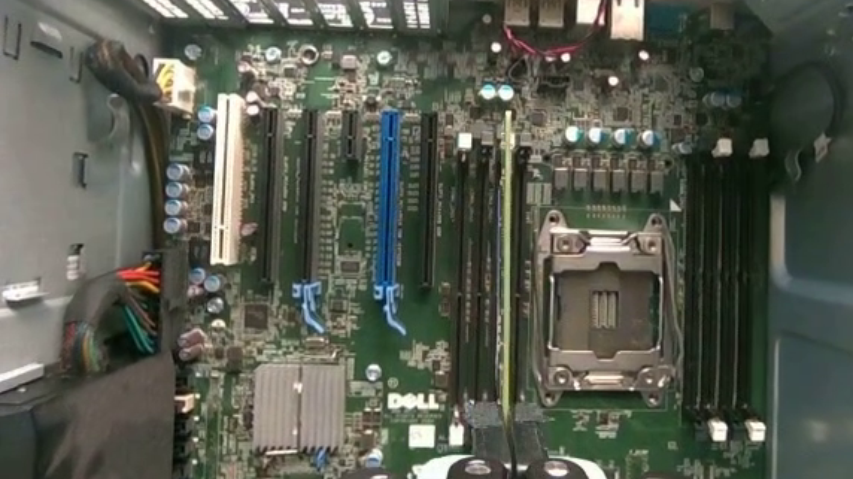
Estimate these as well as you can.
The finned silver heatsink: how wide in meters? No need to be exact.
0.04

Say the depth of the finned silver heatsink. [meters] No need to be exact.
0.30

